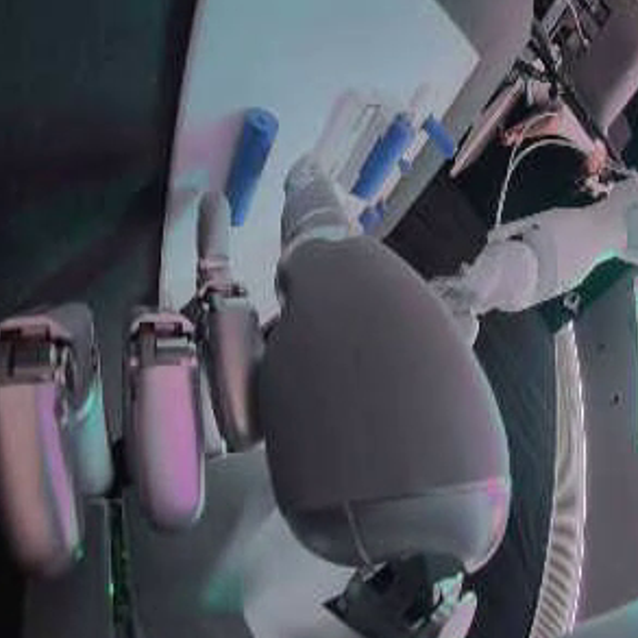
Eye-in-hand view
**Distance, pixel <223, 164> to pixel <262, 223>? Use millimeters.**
72

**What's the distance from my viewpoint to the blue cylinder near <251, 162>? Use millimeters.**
115

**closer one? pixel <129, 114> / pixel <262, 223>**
pixel <129, 114>

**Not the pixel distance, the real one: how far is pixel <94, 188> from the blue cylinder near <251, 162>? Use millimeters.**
65

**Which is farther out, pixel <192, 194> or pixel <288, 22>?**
pixel <192, 194>

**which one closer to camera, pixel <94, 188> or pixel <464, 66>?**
pixel <94, 188>

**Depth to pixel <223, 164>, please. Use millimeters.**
122

